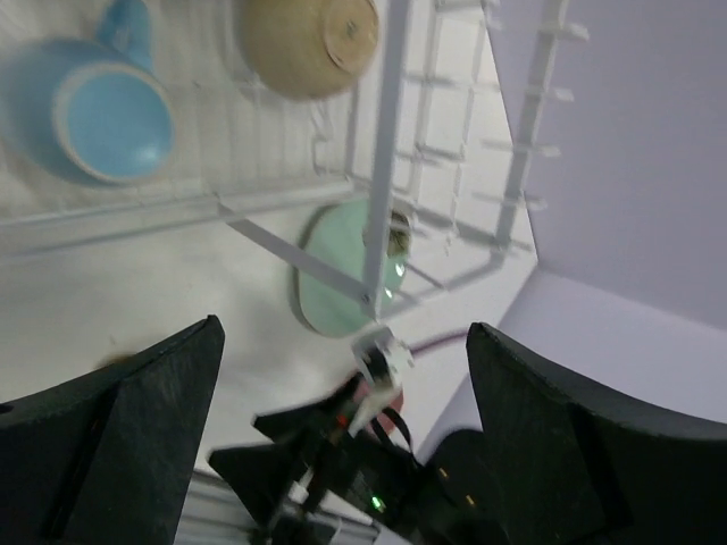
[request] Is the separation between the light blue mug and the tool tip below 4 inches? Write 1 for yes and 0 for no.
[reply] 0
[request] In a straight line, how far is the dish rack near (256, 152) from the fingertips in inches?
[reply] 13.2 inches
